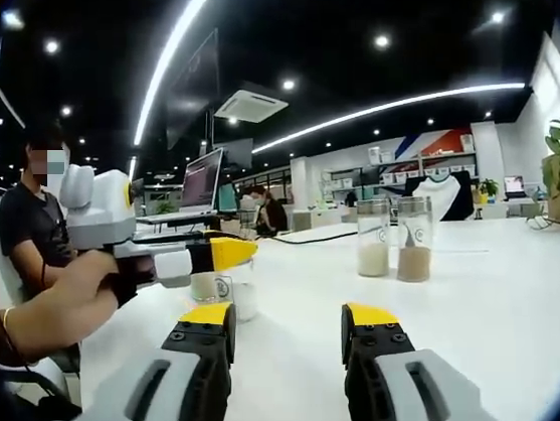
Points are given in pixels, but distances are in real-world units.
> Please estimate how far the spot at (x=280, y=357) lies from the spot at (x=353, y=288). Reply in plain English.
The vector from the spot at (x=280, y=357) to the spot at (x=353, y=288) has a length of 6.5 in.
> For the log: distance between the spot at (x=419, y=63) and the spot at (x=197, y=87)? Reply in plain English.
The distance separating the spot at (x=419, y=63) and the spot at (x=197, y=87) is roughly 132.6 in.
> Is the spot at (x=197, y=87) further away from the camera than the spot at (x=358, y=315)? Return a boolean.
True
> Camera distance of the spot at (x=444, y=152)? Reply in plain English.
The picture puts the spot at (x=444, y=152) at a depth of 143.4 in.
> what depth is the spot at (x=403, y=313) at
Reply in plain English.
From where the picture was taken, the spot at (x=403, y=313) is about 7.0 in away.
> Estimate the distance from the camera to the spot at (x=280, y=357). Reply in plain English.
From where the picture was taken, the spot at (x=280, y=357) is about 5.7 in away.
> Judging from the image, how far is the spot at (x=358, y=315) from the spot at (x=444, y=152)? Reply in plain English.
The spot at (x=358, y=315) and the spot at (x=444, y=152) are 209.7 in apart.
